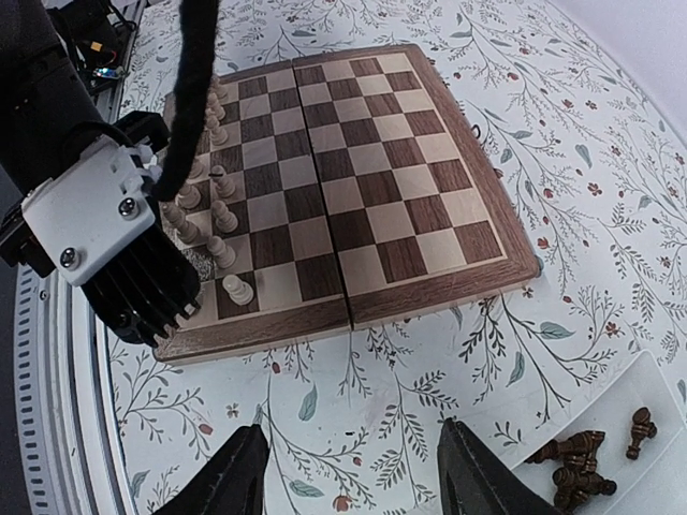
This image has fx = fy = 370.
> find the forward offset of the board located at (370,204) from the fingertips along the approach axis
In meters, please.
0.199
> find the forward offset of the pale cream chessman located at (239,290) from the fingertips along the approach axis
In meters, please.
0.132
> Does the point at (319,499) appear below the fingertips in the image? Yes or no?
yes
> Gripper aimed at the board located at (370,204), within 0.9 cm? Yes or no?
no
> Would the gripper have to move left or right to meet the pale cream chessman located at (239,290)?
left
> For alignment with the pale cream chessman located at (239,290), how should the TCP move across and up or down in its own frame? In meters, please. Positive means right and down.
-0.067, 0.029
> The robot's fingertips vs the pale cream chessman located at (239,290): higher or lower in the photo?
lower
